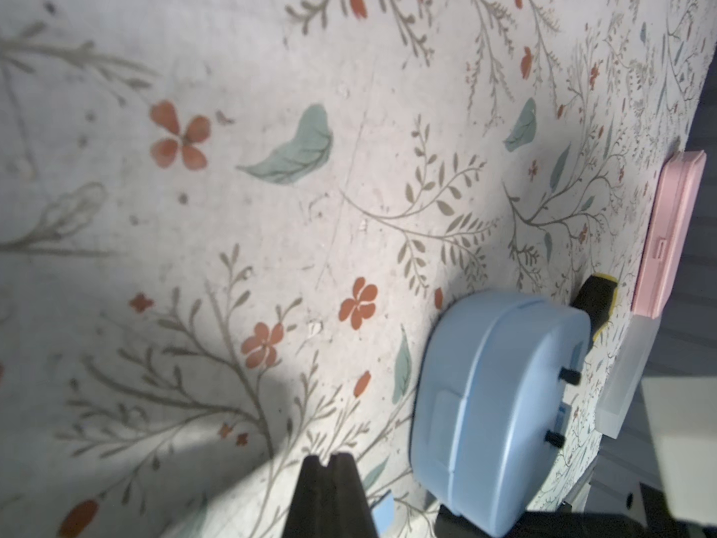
Q1. For this image, determine the depth of the spot at x=252, y=536. I need it in mm.
A1. 95

Q2. When you look at this photo, can you tell me which of the two, the spot at x=589, y=429 or the spot at x=283, y=224, is positioned farther away from the camera that took it?
A2. spot at x=589, y=429

Q3. Judging from the image, how far is the spot at x=329, y=434 from the spot at x=589, y=429, in mm?
A3. 526

Q4. what's the gap in depth from the spot at x=140, y=372 to the spot at x=329, y=434
I need it in mm.
A4. 46

